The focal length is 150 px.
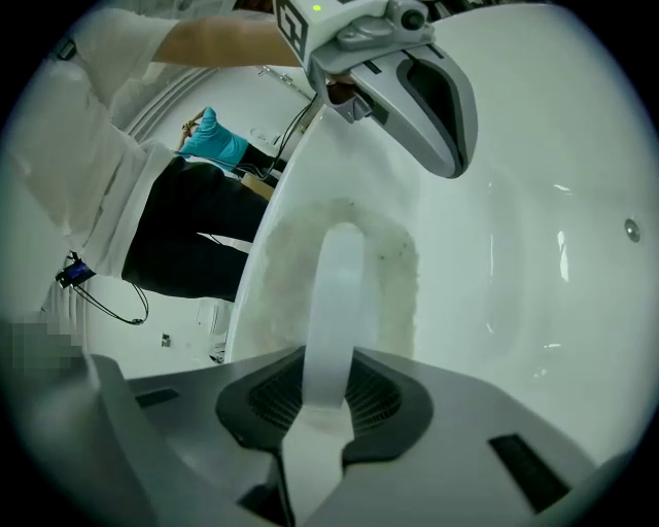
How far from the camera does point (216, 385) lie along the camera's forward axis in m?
0.048

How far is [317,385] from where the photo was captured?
0.073 metres

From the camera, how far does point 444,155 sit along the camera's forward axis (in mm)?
71
